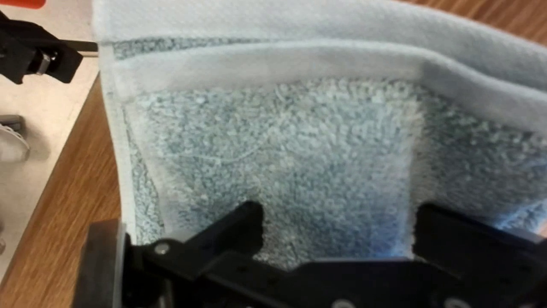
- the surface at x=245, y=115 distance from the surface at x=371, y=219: 7.2 cm
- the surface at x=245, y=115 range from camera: 12.9 cm
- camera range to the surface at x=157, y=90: 12.5 cm
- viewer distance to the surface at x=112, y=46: 12.1 cm
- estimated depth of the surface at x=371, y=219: 13.9 cm
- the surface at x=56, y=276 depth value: 16.0 cm
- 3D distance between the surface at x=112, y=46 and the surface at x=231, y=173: 6.8 cm
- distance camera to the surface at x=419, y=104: 12.2 cm
